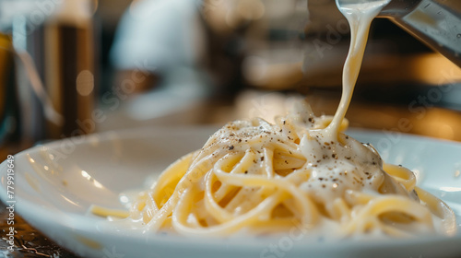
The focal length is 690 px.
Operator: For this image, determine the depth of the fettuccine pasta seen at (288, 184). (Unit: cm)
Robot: 28.9 centimetres
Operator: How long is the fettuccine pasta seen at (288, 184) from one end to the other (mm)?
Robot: 135 millimetres
